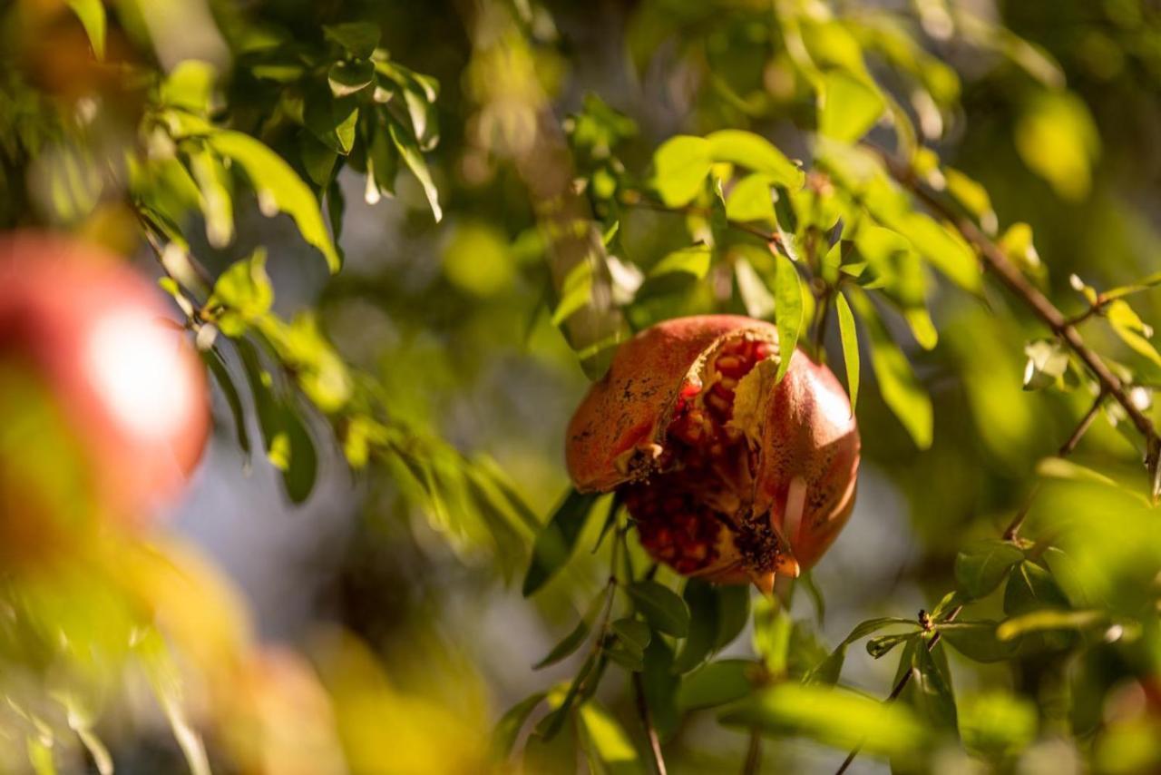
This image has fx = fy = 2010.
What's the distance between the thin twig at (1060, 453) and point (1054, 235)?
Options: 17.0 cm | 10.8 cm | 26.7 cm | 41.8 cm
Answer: 41.8 cm
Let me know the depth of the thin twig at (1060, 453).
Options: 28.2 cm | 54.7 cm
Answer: 54.7 cm
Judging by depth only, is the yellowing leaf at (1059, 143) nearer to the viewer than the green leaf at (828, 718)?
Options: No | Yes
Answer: No
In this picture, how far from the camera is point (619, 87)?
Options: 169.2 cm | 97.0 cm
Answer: 97.0 cm
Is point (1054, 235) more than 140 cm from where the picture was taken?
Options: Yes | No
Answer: No
